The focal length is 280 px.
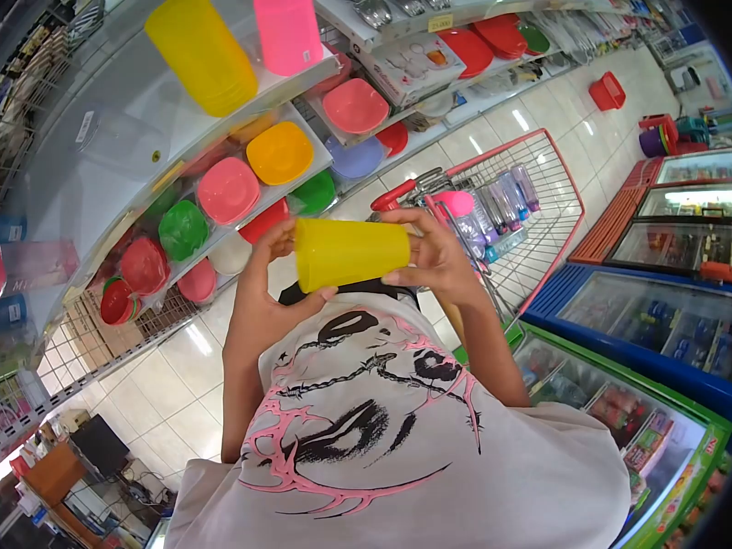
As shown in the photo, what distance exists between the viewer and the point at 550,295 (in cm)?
127.5

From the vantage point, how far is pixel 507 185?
898 mm

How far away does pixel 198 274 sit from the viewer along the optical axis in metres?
1.150

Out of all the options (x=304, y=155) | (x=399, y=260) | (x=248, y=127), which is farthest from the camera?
(x=304, y=155)

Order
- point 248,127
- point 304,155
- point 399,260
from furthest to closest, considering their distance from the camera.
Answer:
1. point 304,155
2. point 248,127
3. point 399,260

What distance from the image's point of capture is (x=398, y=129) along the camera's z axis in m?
1.107

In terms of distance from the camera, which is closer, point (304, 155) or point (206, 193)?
point (206, 193)

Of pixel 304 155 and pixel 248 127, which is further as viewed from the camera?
pixel 304 155

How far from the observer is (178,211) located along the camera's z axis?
0.652 metres

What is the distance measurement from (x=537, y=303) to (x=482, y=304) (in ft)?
4.109

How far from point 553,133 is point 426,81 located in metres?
1.662

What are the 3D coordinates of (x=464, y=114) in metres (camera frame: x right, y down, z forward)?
(0.526, -0.824, 1.232)

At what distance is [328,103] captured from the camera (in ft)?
2.145

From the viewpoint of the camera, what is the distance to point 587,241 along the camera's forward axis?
59.15 inches

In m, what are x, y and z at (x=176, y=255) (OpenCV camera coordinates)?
(-0.518, -0.053, 0.647)

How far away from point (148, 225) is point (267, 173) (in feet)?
1.229

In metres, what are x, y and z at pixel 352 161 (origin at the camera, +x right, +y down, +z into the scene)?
(-0.048, -0.426, 1.012)

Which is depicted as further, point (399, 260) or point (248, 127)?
point (248, 127)

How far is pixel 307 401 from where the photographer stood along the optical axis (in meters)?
0.275

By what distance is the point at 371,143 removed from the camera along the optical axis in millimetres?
1048

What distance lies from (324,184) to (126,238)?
2.461ft

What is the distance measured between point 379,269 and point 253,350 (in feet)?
0.541

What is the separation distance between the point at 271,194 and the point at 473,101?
119.9 cm
